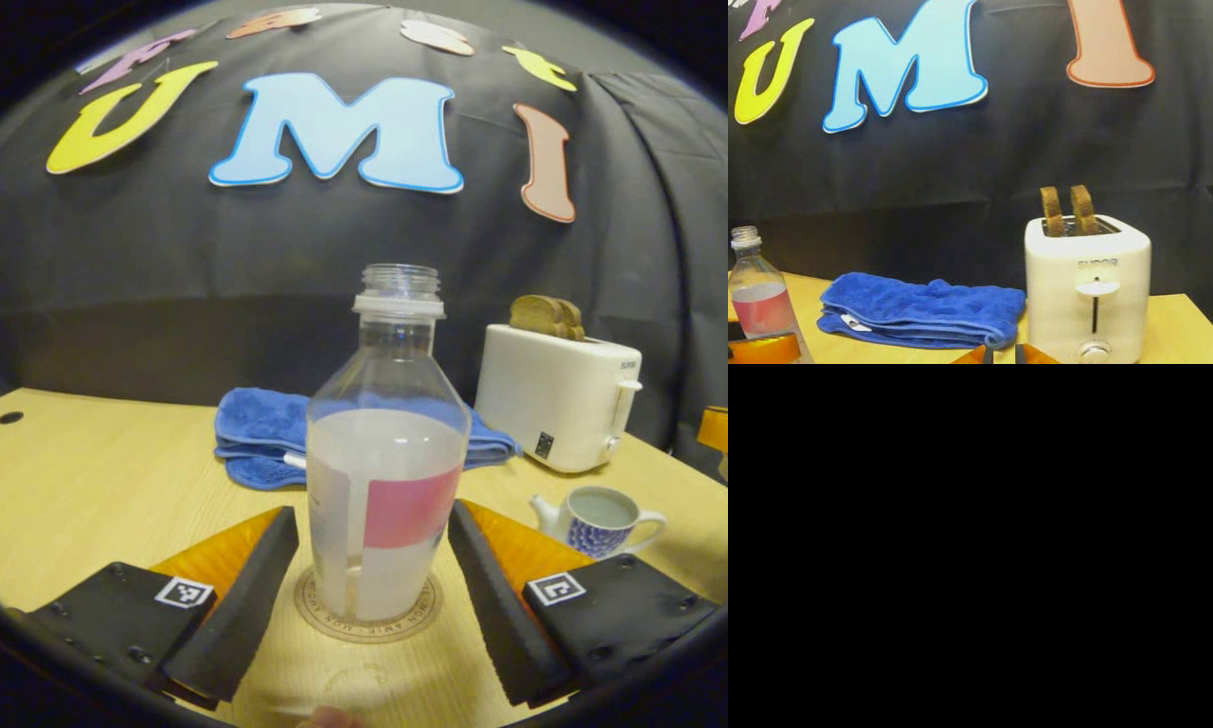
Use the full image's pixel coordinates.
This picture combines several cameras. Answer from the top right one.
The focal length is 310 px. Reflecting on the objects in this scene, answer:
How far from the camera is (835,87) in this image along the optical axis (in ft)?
1.887

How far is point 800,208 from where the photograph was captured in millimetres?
599

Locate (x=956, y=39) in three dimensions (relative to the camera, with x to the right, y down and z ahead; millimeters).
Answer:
(-31, -301, 503)

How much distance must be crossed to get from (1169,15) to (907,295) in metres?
0.761

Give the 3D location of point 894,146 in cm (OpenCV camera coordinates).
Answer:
(-13.8, -7.5, 53.2)

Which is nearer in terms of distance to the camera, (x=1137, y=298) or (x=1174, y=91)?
(x=1137, y=298)

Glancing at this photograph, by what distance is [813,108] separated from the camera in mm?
589

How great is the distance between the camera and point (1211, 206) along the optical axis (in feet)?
1.236

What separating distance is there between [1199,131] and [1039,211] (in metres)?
0.324

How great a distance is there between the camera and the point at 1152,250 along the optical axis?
0.421 m

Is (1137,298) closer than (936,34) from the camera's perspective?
Yes

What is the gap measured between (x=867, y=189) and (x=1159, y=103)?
550mm

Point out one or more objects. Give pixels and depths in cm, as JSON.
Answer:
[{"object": "toaster", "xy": [1088, 295], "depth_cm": 22.8}, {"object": "bottle", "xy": [766, 323], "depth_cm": 18.9}]

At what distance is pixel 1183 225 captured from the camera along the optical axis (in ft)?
1.331

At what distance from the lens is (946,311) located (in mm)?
384

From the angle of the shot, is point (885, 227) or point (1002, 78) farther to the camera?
point (885, 227)

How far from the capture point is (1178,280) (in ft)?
1.313

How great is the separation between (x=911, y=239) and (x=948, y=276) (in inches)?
4.07
